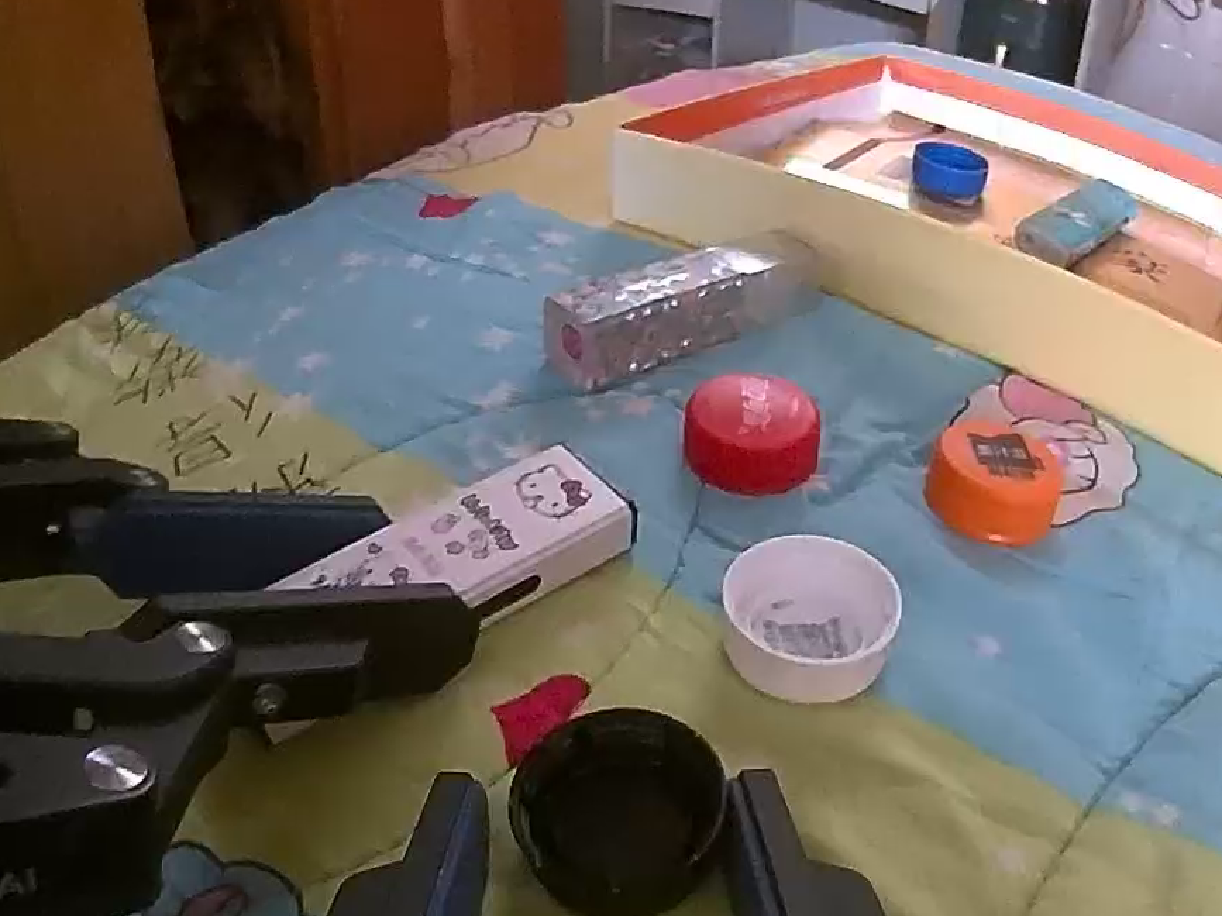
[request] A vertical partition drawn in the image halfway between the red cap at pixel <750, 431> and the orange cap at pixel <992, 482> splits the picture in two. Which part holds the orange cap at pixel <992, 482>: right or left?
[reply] right
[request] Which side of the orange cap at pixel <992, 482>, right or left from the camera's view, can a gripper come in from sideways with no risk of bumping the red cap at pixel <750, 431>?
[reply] right
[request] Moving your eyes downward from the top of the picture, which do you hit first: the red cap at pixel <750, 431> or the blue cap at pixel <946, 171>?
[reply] the blue cap
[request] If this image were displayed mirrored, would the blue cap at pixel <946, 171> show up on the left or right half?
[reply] left
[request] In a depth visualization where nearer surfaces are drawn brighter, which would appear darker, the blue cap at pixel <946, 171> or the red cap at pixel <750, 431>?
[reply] the blue cap
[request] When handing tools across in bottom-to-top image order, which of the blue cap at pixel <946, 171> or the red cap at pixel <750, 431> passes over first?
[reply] the red cap
